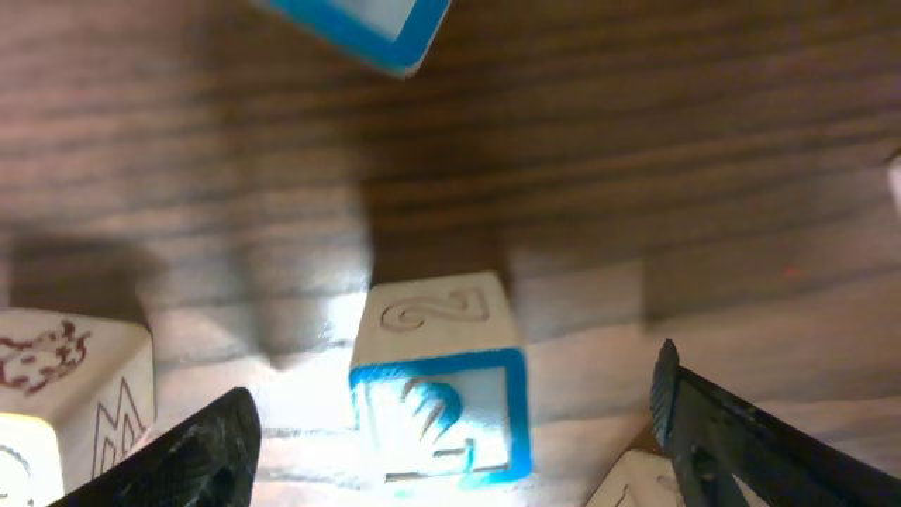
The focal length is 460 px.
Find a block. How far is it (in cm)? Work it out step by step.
Location: (439, 359)
Edges: (353, 395), (525, 374)
Span in the image = √((525 − 353)² + (395 − 374)²) = 173 px
True span ≈ 2.9 cm
Distance = focal length × true span ÷ span in the image = 460 × 2.9 ÷ 173 = 7.7 cm
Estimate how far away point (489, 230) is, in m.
0.099
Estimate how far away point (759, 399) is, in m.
0.121
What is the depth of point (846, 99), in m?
0.094
